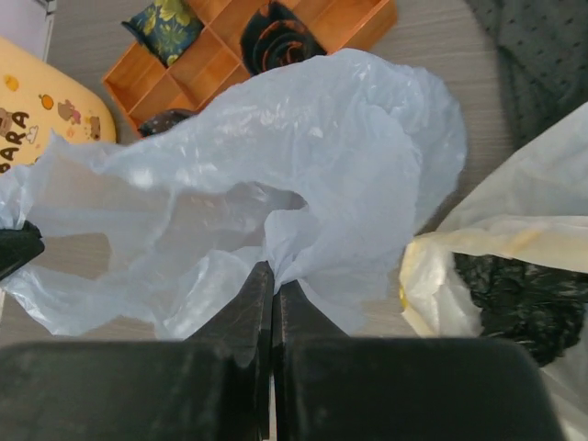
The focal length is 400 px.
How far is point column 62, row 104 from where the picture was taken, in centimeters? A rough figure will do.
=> 52
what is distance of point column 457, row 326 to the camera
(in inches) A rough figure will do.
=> 16
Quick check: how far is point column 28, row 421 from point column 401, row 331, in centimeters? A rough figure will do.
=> 44
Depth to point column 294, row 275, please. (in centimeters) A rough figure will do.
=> 13
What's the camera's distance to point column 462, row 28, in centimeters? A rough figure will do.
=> 46
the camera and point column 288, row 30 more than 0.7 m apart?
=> no
